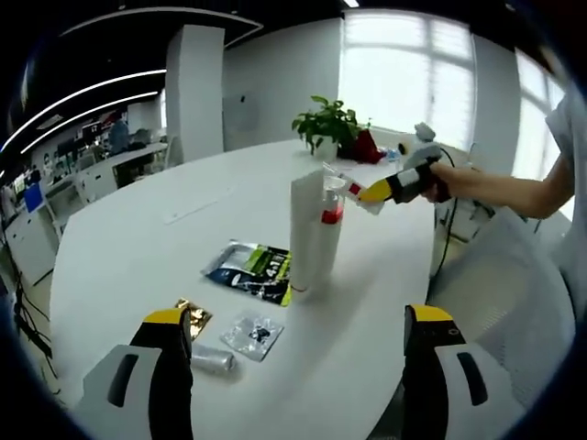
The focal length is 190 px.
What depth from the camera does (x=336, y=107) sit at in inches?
37.25

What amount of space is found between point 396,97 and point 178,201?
2.396m

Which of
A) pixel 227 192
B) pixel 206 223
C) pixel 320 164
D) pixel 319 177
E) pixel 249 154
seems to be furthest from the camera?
pixel 249 154

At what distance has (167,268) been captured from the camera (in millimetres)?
303

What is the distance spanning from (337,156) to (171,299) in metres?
1.071

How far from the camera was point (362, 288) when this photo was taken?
0.295 meters

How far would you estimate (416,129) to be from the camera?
0.881 feet

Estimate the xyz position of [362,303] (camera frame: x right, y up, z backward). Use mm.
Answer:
(100, -129, -268)

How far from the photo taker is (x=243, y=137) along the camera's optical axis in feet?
10.381

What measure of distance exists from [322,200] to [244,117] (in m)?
3.409

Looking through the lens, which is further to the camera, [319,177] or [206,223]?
[206,223]

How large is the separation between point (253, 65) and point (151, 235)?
10.962ft

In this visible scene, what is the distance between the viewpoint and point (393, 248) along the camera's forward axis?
0.382 meters

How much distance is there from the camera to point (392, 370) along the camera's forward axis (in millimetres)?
168

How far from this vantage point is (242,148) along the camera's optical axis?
3280 mm

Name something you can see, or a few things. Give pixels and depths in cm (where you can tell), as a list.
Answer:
- small silvery tube [213, 359]: 16.1 cm
- potted plant [328, 124]: 88.5 cm
- red cap [330, 216]: 23.6 cm
- clear sachet [252, 333]
- tall white tube [305, 229]: 20.1 cm
- black-and-green packet [252, 269]: 32.1 cm

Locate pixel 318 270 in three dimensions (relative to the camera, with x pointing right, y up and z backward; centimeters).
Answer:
(3.0, -7.3, -27.1)

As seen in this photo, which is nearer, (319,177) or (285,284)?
(319,177)
